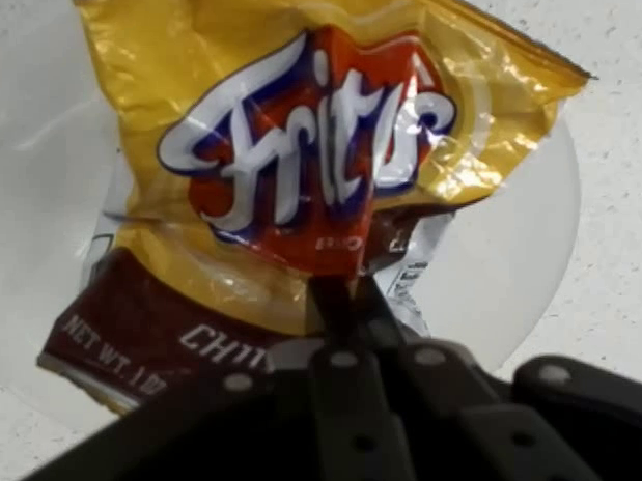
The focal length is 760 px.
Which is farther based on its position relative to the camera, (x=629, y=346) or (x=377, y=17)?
(x=629, y=346)

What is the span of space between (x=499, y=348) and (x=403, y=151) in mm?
131

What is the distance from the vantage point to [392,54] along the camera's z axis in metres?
0.15

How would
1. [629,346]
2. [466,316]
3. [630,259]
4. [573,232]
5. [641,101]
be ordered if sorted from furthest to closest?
[629,346], [630,259], [641,101], [466,316], [573,232]

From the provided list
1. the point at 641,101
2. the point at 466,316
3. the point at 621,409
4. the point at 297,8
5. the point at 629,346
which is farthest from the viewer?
the point at 629,346

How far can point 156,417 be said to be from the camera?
10.8 centimetres

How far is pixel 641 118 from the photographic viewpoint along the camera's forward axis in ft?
1.07

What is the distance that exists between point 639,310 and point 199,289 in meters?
0.29

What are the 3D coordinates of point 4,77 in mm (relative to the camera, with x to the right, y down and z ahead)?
(-86, -45, 197)

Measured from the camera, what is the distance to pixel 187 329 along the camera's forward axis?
168mm

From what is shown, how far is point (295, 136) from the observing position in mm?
158

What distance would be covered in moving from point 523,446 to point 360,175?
0.236 ft

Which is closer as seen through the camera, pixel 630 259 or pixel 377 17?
pixel 377 17

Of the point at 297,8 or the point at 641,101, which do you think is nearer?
the point at 297,8

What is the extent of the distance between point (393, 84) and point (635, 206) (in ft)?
0.77

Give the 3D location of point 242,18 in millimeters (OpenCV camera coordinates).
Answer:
(-16, -45, 153)

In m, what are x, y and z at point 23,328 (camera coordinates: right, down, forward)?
(-0.103, 0.031, 0.252)

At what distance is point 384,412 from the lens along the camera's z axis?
4.15 inches

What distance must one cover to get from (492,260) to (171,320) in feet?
0.42

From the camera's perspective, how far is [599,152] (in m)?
0.34

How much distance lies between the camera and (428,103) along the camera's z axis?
160 mm

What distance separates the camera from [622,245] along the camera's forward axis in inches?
14.56

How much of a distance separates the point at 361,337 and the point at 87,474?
0.06 metres
